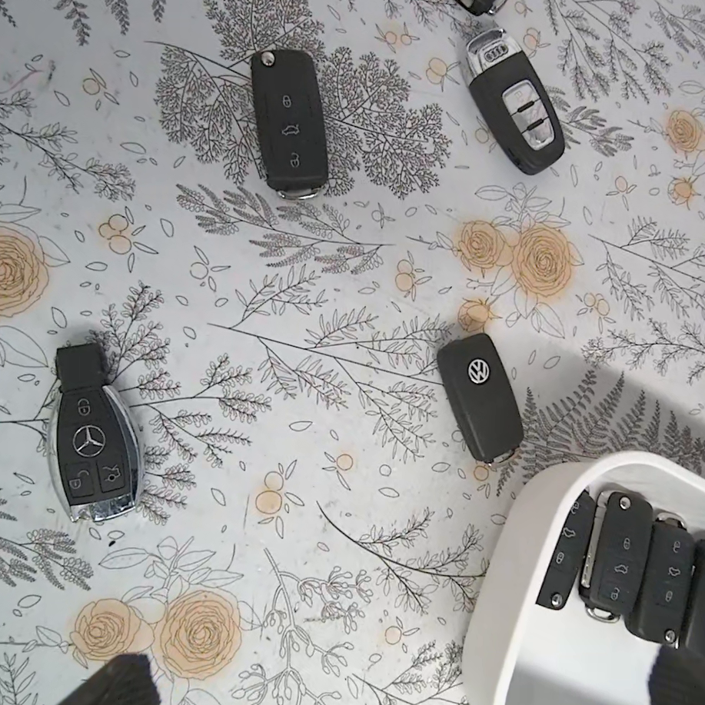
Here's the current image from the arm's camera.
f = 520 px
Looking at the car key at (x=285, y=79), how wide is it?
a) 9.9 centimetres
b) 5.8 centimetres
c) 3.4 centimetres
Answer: c) 3.4 centimetres
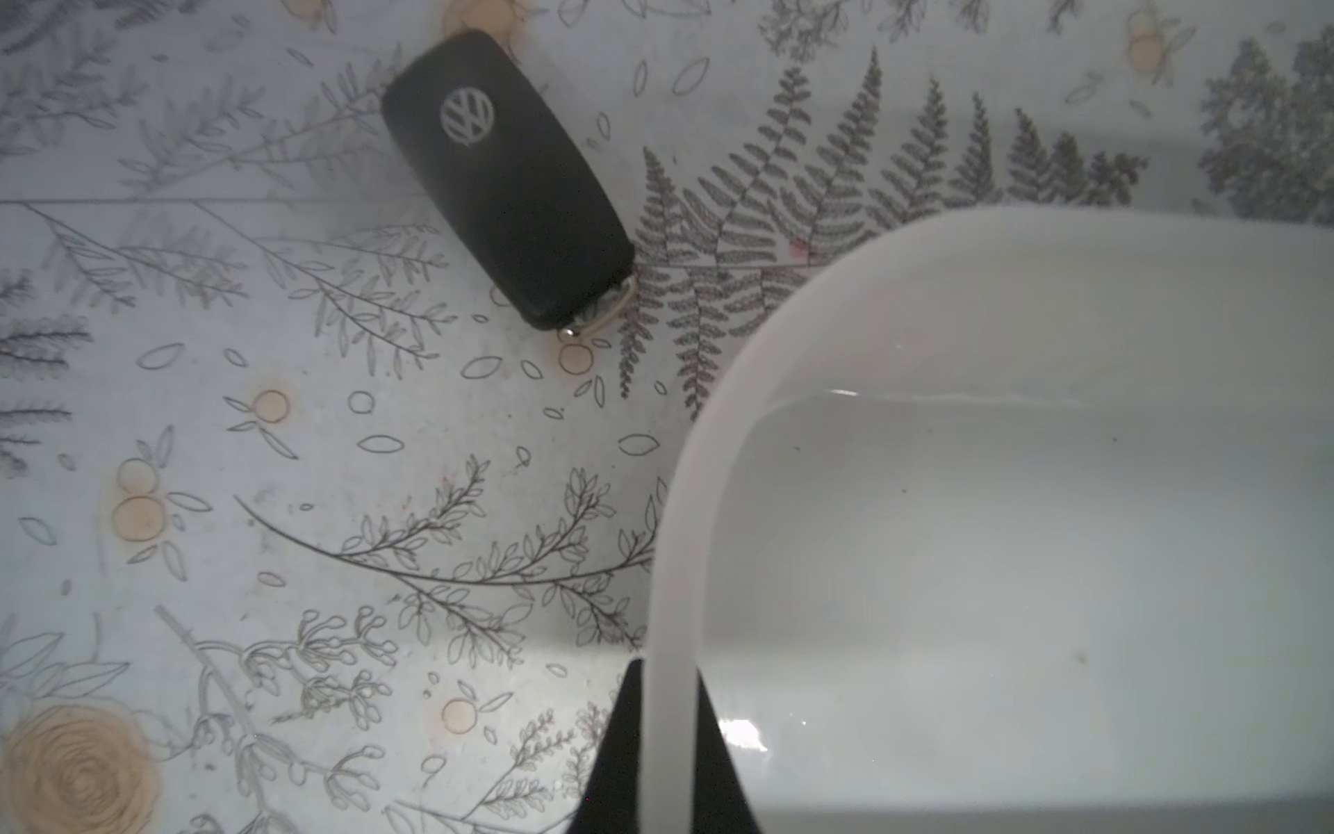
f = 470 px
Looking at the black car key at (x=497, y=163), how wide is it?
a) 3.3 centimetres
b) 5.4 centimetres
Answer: a) 3.3 centimetres
